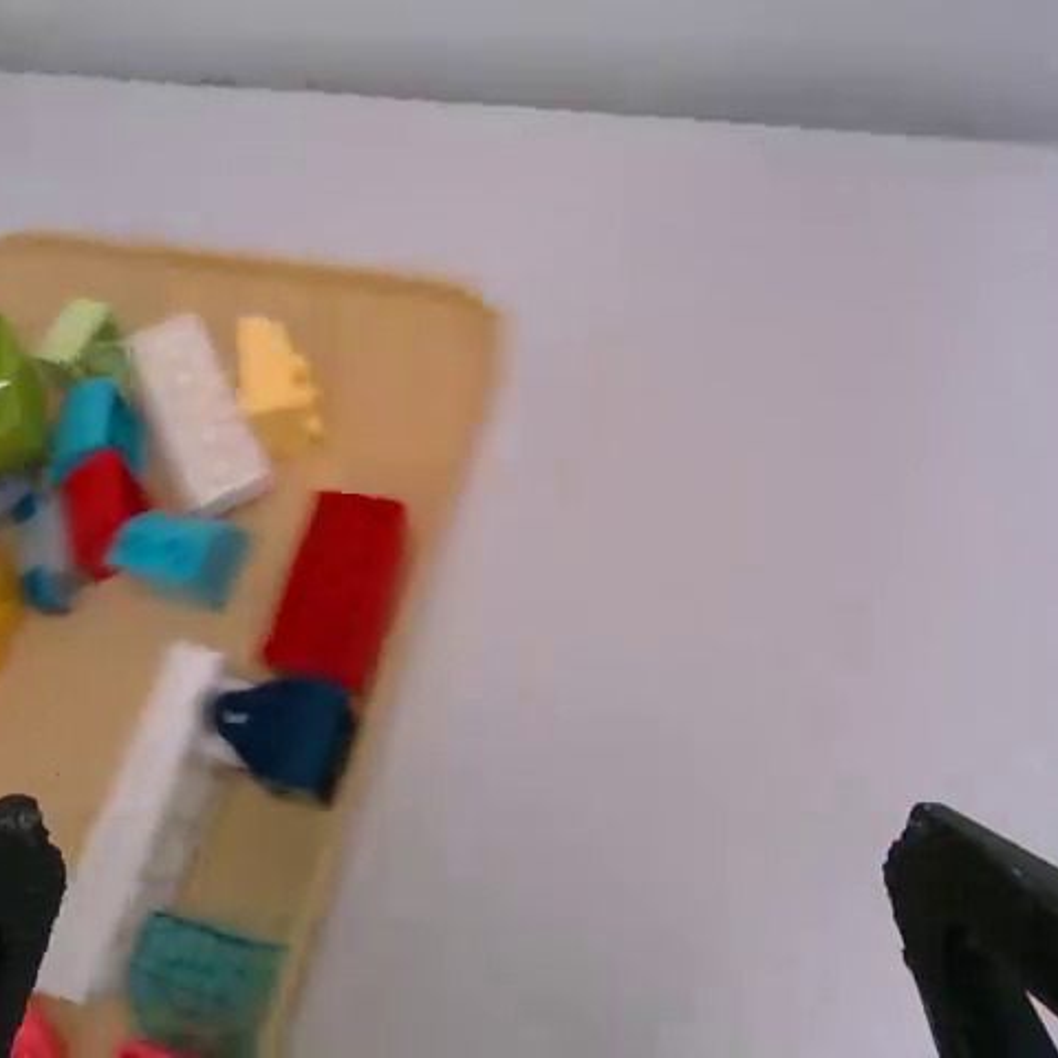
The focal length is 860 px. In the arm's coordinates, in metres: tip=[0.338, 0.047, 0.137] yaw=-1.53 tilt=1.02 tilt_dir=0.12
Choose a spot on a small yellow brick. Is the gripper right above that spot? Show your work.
Small yellow brick: at (278, 382)
Going straight down, the gripper lands at: (552, 980)
Gap right in the picture ≈ -0.085 m
Gap up in the picture ≈ 0.193 m
Picture right, in the arm's axes = (cos(yaw), sin(yaw)) = (cos(-1.53), sin(-1.53)) = (0.041, -0.999)
Picture up, in the arm's axes = (-sin(yaw), cos(yaw)) = (0.999, 0.041)
Move = gap right × picture right + gap up × picture up = -0.085 × (0.041, -0.999) + 0.193 × (0.999, 0.041) = (0.189, 0.093) m
Target = tip + move = (0.338, 0.047) + (0.189, 0.093) = (0.527, 0.140) m
Length of the move = √(0.189² + 0.093²) = 0.211 m
Lined up (within 0.02 m)? 0.211 ≥ 0.02, so no
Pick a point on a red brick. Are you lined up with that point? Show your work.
Red brick: at (338, 587)
Going straight down, the gripper lands at: (552, 980)
Gap right in the picture ≈ -0.060 m
Gap up in the picture ≈ 0.113 m
Picture right, in the arm's axes = (cos(yaw), sin(yaw)) = (cos(-1.53), sin(-1.53)) = (0.041, -0.999)
Picture up, in the arm's axes = (-sin(yaw), cos(yaw)) = (0.999, 0.041)
Move = gap right × picture right + gap up × picture up = -0.060 × (0.041, -0.999) + 0.113 × (0.999, 0.041) = (0.110, 0.065) m
Target = tip + move = (0.338, 0.047) + (0.110, 0.065) = (0.448, 0.112) m
Length of the move = √(0.110² + 0.065²) = 0.128 m
Lined up (within 0.02 m)? 0.128 ≥ 0.02, so no
